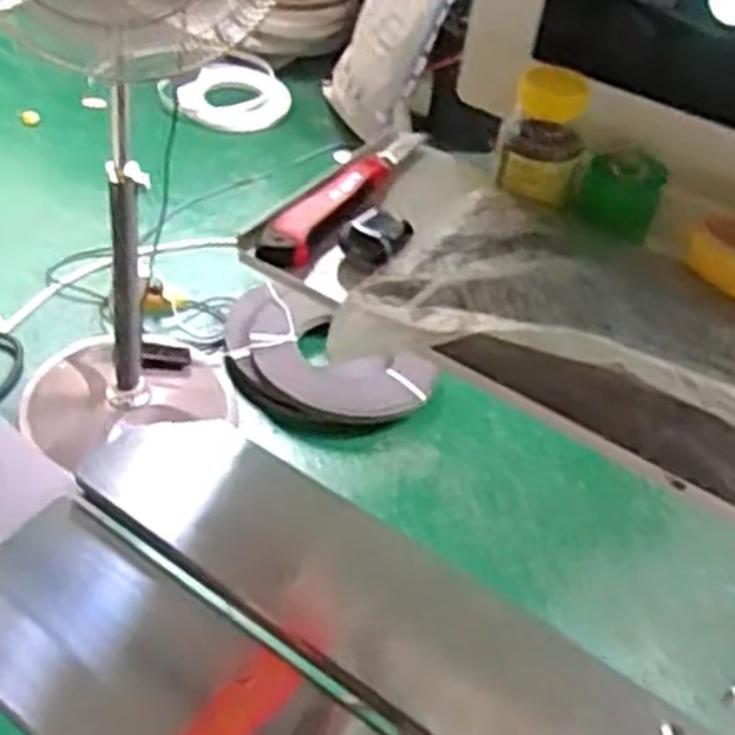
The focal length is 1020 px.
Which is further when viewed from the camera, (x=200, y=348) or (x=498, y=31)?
(x=200, y=348)

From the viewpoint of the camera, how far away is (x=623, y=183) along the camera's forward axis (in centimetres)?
73.2

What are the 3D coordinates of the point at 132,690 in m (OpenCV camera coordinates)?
(-0.149, 0.203, 0.640)

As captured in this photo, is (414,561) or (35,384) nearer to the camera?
(414,561)

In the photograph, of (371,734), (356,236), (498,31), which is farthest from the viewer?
(498,31)

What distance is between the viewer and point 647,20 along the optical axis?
730 mm

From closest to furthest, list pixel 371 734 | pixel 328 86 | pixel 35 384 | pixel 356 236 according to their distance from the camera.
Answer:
pixel 371 734
pixel 356 236
pixel 35 384
pixel 328 86

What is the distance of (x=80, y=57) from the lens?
1327 millimetres

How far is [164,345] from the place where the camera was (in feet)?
6.968

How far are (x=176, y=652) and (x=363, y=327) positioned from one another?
0.786ft

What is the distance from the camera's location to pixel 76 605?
661 mm

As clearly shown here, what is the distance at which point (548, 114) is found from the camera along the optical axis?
72.4cm

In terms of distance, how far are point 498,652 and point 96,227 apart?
1.875m

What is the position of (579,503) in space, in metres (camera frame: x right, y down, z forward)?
(0.375, 0.241, 1.900)

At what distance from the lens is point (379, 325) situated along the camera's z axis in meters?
0.630

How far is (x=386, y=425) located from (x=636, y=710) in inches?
55.57

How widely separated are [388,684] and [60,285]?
1.673 metres

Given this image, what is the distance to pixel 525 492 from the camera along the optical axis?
1917 millimetres

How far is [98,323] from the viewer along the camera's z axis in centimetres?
204.9

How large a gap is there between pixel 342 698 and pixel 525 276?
0.286 metres

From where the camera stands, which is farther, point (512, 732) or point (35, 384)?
point (35, 384)

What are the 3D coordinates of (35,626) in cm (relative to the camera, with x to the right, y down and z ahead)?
(-21.5, 16.8, 65.0)

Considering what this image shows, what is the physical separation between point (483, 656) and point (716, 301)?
270mm
